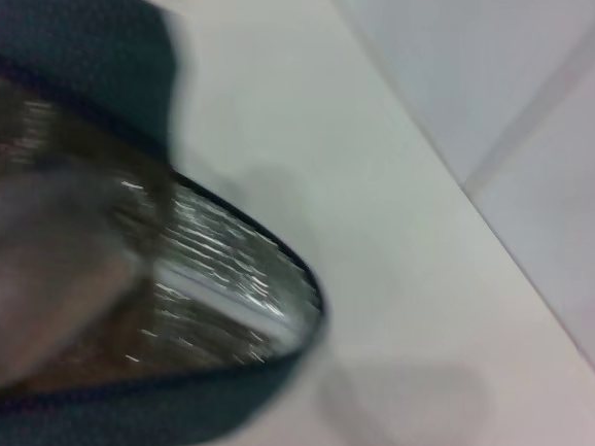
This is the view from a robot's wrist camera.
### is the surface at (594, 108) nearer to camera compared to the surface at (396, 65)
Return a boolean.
True

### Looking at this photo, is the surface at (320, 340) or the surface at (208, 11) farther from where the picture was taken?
The surface at (208, 11)

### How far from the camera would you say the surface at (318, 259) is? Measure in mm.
412mm

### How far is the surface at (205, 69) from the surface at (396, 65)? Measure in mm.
144mm

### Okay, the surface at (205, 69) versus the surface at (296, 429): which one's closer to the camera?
The surface at (296, 429)

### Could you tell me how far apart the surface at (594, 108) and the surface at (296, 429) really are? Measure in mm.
236mm

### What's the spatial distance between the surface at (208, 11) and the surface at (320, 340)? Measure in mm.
285mm

